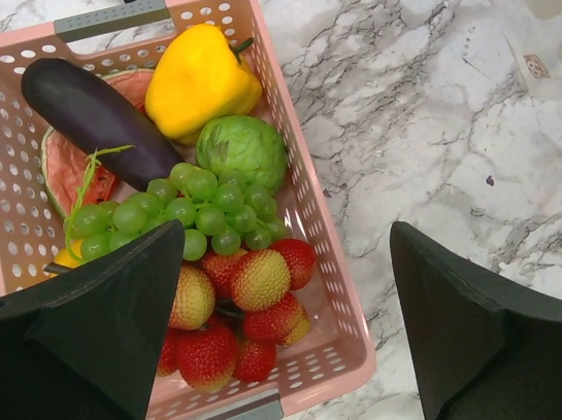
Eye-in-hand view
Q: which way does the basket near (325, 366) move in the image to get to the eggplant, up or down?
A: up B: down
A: A
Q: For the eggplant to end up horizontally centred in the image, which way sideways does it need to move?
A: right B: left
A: A
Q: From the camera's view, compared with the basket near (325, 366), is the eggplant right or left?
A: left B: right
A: A
